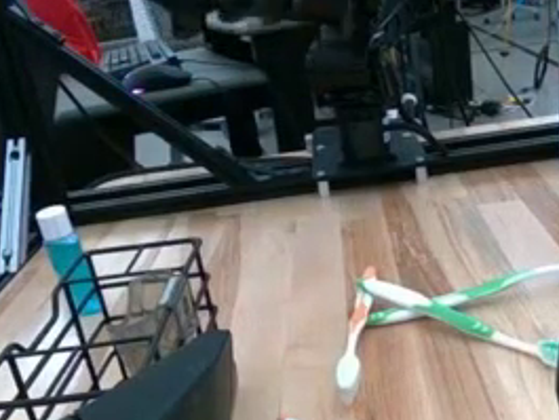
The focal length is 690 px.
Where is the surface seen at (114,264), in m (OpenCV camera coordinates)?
(-0.155, 0.053, 0.664)

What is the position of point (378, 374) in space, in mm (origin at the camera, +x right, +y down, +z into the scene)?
(62, 102, 416)

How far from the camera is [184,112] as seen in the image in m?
1.172

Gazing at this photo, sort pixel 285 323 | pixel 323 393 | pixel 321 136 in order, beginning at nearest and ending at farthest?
1. pixel 323 393
2. pixel 285 323
3. pixel 321 136

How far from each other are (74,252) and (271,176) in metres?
0.271

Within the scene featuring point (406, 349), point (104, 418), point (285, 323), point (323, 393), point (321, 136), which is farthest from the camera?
point (321, 136)

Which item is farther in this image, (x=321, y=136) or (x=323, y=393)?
(x=321, y=136)

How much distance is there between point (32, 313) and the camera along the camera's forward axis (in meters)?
0.589

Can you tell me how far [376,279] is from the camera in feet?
1.755

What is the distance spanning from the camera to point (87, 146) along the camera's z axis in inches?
37.33

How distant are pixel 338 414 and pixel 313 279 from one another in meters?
0.181

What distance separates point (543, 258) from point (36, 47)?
1.766 feet

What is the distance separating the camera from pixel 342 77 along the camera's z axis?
714mm

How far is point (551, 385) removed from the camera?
0.377 metres

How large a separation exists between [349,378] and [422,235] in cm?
22.8

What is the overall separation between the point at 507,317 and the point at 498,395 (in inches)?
3.53

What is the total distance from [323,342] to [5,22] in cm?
48.8

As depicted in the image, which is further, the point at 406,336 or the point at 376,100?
the point at 376,100

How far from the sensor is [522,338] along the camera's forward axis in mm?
426

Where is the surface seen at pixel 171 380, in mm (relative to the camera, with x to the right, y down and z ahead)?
(-13, 22, 86)

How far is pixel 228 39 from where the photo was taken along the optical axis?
135.4 centimetres

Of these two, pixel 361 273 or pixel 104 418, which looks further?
pixel 361 273

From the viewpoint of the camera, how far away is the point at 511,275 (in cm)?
50.7
